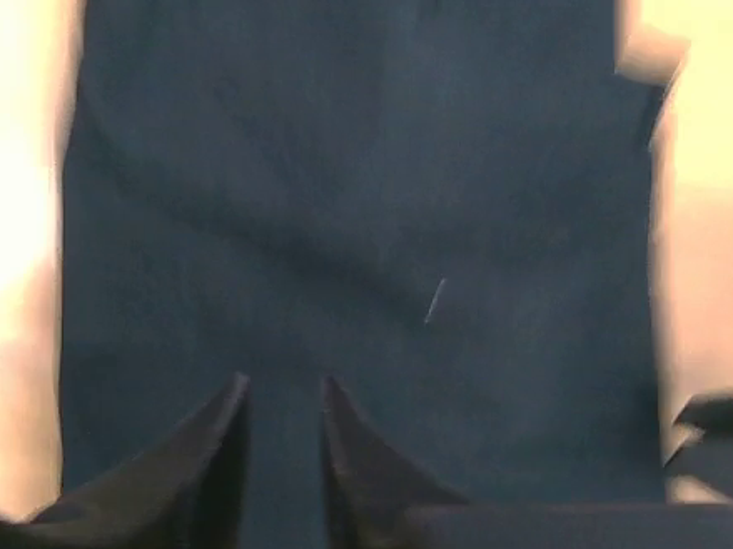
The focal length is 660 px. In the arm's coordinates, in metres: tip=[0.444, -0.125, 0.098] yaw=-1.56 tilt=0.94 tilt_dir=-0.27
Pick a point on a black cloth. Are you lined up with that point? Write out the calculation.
Black cloth: at (354, 201)
Where the gripper would land if lowered straight down: (212, 357)
Error right in the picture ≈ 0.052 m
Error up in the picture ≈ 0.054 m
Picture right, in the arm's axes = (cos(yaw), sin(yaw)) = (cos(-1.56), sin(-1.56)) = (0.011, -1.000)
Picture up, in the arm's axes = (-sin(yaw), cos(yaw)) = (1.000, 0.011)
Move = error right * picture right + error up * picture up = 0.052 * (0.011, -1.000) + 0.054 * (1.000, 0.011) = (0.055, -0.051) m
New position = tip + move = (0.444, -0.125) + (0.055, -0.051) = (0.499, -0.176) m
Distance to move = sqrt(0.055^2 + (-0.051)^2) = 0.075 m
Lined up (within 0.02 m)? 0.075 >= 0.02, so no
